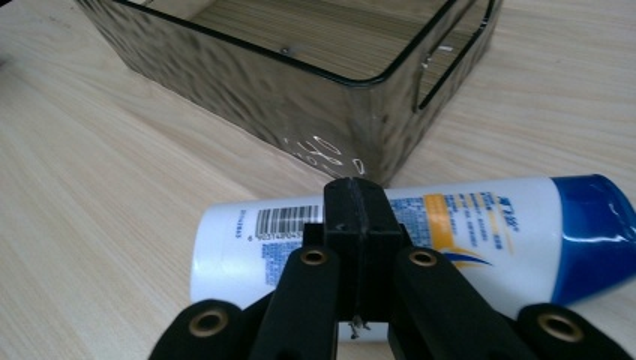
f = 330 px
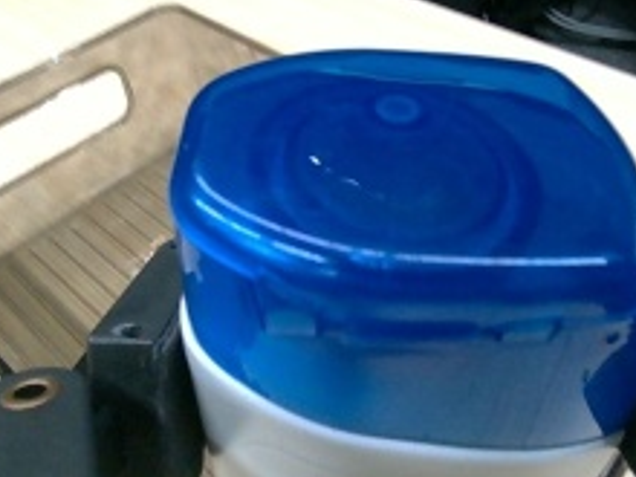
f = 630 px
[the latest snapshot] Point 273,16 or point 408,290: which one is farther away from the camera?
Point 273,16 is deeper.
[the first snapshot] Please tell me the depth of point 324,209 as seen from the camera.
8.5cm from the camera.
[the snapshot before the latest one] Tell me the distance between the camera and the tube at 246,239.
13.2cm from the camera.
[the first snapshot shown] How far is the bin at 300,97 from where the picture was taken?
It's roughly 13.6cm from the lens.
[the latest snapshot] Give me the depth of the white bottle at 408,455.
Looks like 6.8cm.
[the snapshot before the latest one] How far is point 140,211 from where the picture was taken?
It's about 19.6cm away.
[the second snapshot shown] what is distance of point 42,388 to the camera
6.8cm or so.
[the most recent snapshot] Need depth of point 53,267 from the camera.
About 29.0cm from the camera.
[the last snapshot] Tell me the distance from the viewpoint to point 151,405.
Somewhere near 7.2cm.
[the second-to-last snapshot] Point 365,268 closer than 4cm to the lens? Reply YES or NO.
NO
